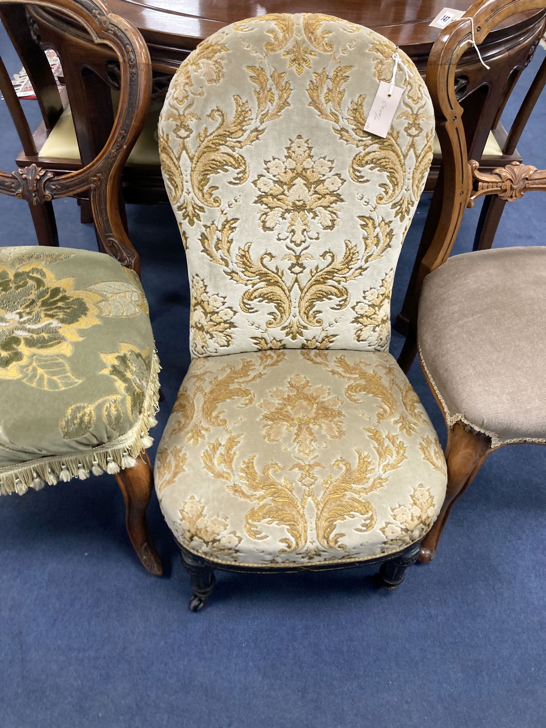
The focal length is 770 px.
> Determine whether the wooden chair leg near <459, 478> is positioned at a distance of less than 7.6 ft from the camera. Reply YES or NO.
YES
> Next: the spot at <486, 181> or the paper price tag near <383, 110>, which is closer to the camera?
Of the spot at <486, 181> and the paper price tag near <383, 110>, nearest the camera position is the paper price tag near <383, 110>.
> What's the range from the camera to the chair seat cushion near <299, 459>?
In this image, the depth of the chair seat cushion near <299, 459> is roughly 4.1 ft.
